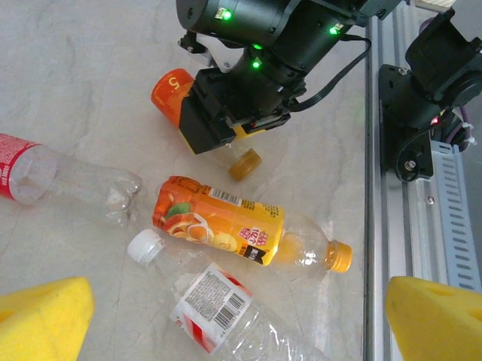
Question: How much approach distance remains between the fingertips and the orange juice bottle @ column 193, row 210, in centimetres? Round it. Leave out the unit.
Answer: 17

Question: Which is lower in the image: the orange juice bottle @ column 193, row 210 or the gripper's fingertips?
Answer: the gripper's fingertips

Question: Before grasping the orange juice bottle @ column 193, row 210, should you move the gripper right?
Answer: no

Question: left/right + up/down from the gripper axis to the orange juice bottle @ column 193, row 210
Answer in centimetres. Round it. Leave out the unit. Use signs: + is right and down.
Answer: -4, 8

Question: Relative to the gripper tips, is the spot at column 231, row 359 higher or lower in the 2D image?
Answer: lower

